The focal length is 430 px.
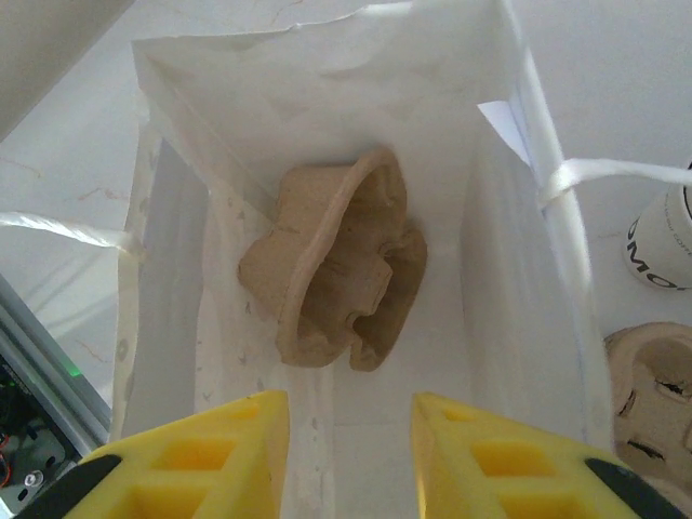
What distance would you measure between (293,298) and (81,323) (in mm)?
355

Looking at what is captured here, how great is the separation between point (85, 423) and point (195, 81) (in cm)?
36.8

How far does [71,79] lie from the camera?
50.6 cm

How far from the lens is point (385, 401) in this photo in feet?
1.132

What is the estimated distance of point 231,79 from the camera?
149 mm

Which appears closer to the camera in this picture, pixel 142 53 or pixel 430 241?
pixel 142 53

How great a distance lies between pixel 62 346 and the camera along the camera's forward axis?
16.33 inches

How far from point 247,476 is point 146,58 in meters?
0.136

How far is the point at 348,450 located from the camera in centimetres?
34.1

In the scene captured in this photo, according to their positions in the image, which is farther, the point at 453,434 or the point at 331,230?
the point at 331,230

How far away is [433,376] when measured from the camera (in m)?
0.343

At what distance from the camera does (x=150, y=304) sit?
0.131 metres

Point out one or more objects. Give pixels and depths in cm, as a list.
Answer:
- brown pulp cup carrier [335, 270]: 23.5 cm

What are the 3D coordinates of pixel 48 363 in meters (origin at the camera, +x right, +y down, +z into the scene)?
(-0.291, 0.103, 0.414)

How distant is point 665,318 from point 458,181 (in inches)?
8.87

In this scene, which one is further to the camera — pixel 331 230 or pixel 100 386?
pixel 100 386

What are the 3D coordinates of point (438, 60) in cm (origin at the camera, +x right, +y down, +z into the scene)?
(3.0, -6.4, 13.6)

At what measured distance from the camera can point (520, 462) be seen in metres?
0.071
